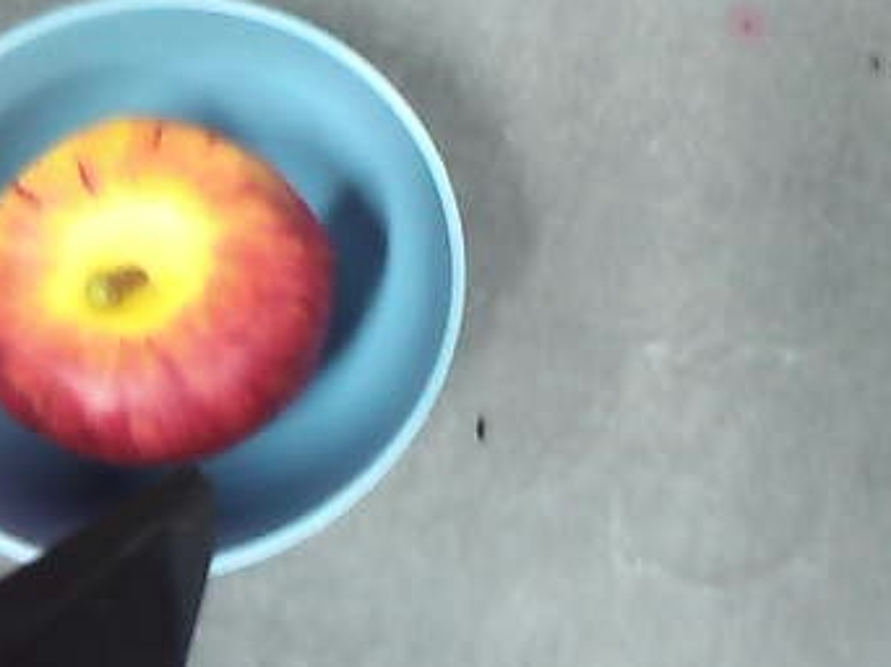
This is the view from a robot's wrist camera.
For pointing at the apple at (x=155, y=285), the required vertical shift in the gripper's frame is down.
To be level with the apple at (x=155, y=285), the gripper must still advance 10.4 cm.
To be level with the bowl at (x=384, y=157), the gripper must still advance 15.3 cm.
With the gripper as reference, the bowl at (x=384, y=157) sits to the left.
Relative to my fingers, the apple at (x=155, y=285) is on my left.
